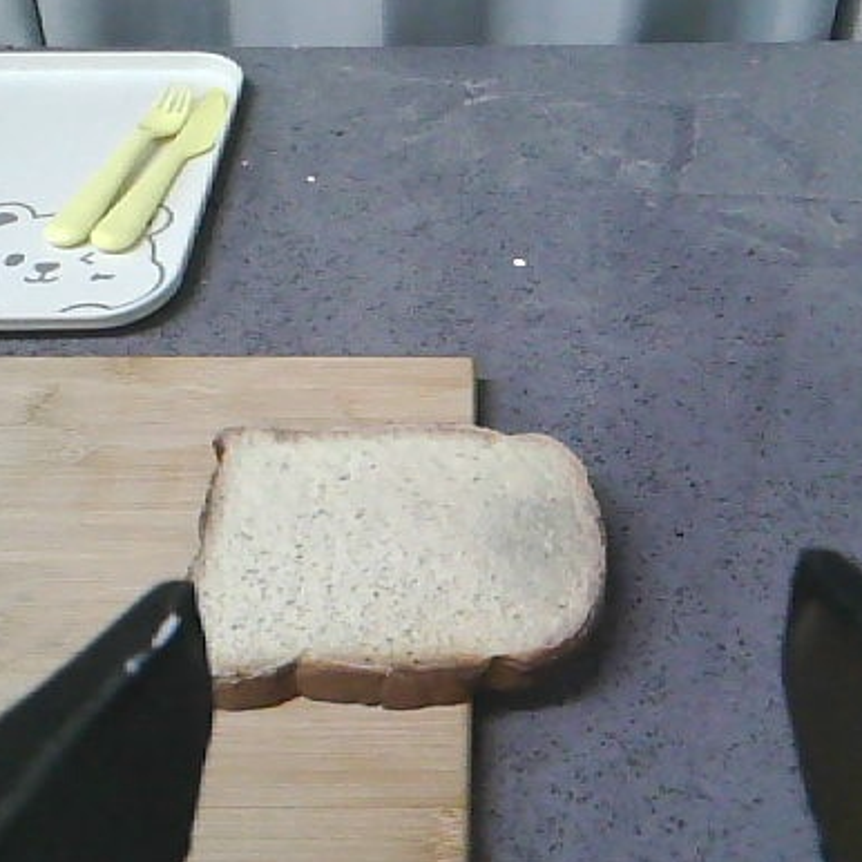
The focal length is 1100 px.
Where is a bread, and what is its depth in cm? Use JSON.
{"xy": [385, 563], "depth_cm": 36.3}
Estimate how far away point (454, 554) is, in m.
0.365
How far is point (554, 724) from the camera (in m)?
0.353
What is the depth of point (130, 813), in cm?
8.9
